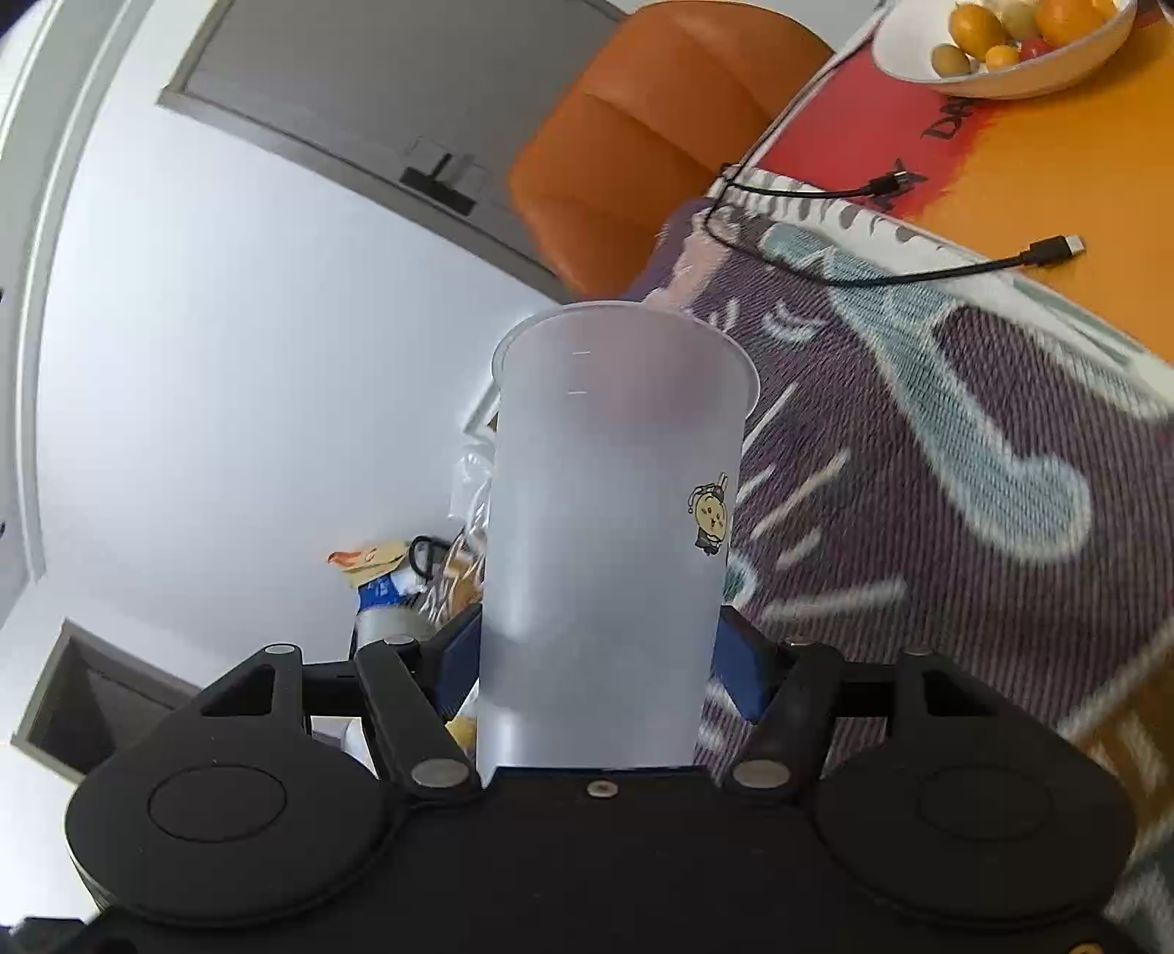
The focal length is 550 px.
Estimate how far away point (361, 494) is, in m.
1.849
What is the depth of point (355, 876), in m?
0.039
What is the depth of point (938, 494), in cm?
15.6
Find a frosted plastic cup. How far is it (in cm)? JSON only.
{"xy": [625, 405], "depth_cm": 11.1}
